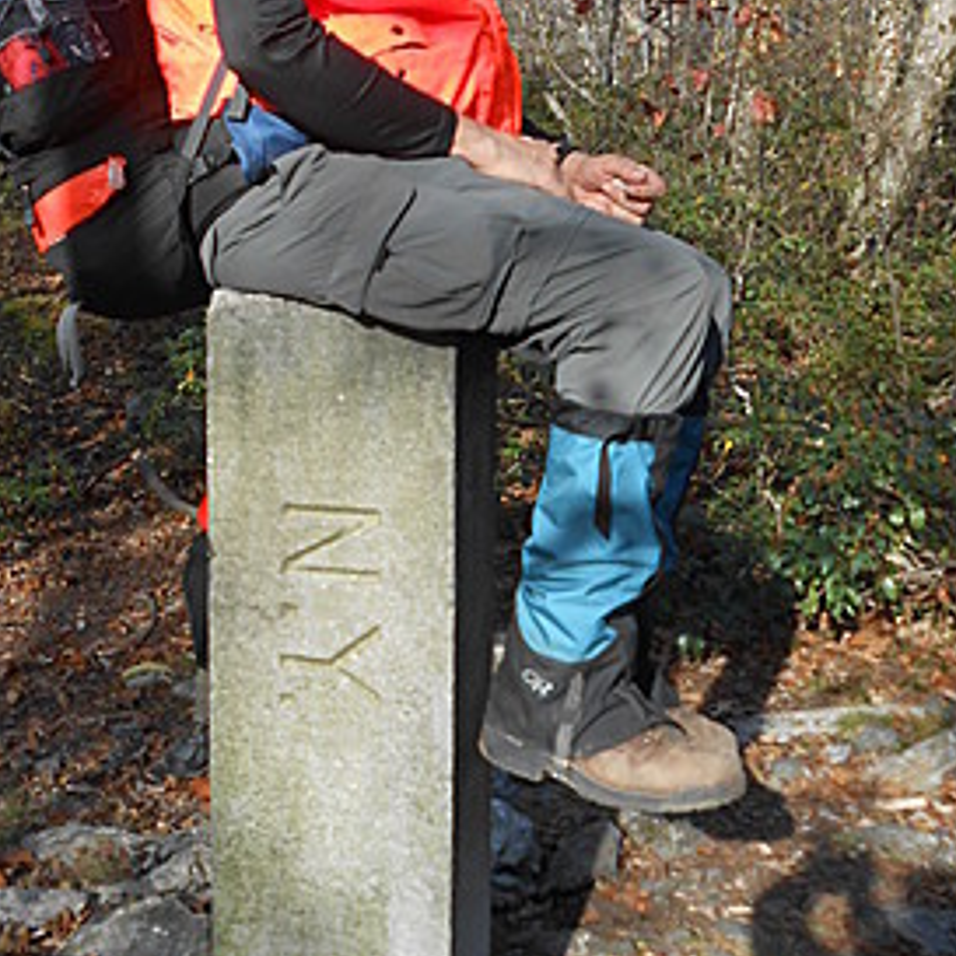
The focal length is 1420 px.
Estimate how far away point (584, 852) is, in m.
3.844
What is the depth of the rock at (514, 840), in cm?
389.2
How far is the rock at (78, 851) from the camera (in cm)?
414.1
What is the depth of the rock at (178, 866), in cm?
385.4
